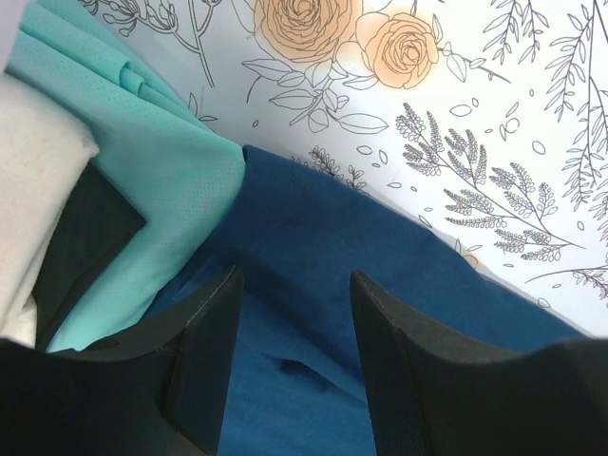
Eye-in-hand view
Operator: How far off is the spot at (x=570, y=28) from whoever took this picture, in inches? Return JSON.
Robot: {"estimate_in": 5.5}
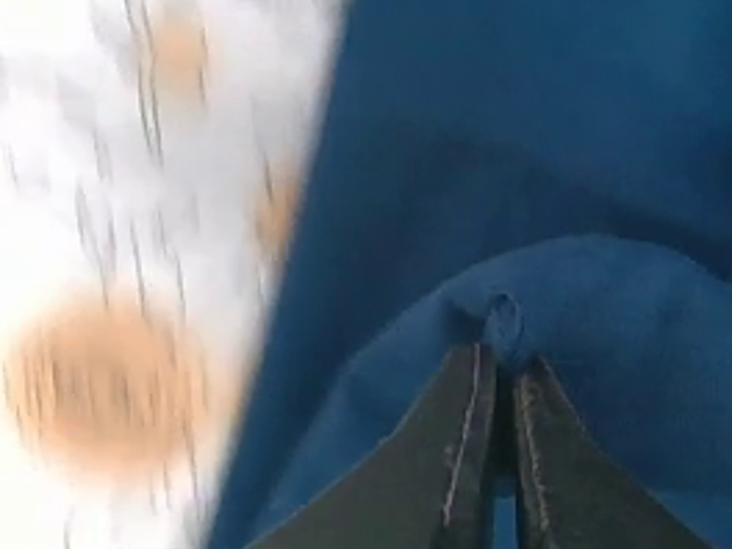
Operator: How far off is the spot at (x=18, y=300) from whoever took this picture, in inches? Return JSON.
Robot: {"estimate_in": 8.8}
